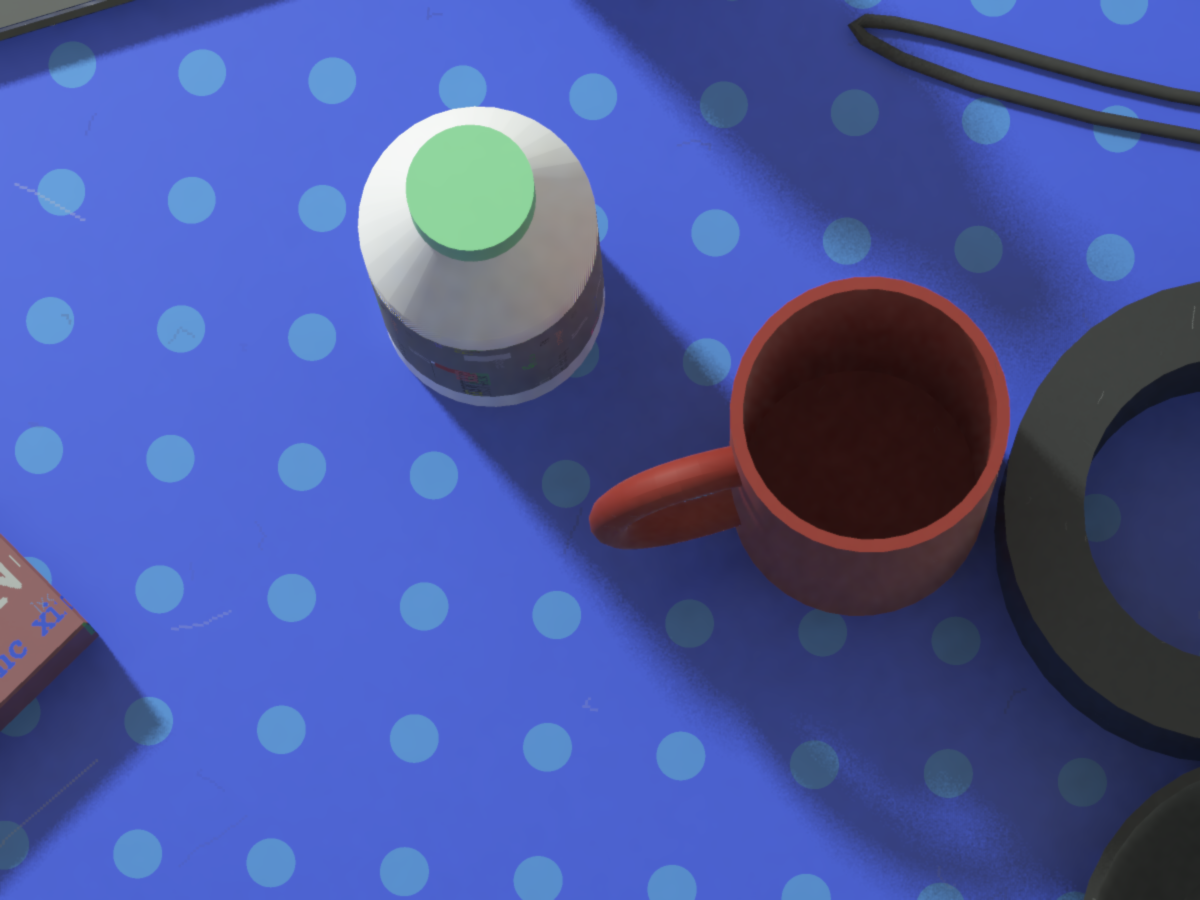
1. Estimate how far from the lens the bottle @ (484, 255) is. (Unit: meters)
1.24 m.
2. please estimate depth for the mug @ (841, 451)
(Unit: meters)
1.35 m.
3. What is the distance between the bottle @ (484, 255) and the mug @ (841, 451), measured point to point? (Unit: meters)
0.15 m.
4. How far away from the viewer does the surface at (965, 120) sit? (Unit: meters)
1.37 m.
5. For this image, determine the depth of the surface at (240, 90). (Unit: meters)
1.38 m.
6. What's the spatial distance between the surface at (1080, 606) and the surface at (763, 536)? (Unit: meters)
0.08 m.
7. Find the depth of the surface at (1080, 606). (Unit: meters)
1.30 m.
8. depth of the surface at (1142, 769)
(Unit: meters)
1.34 m.
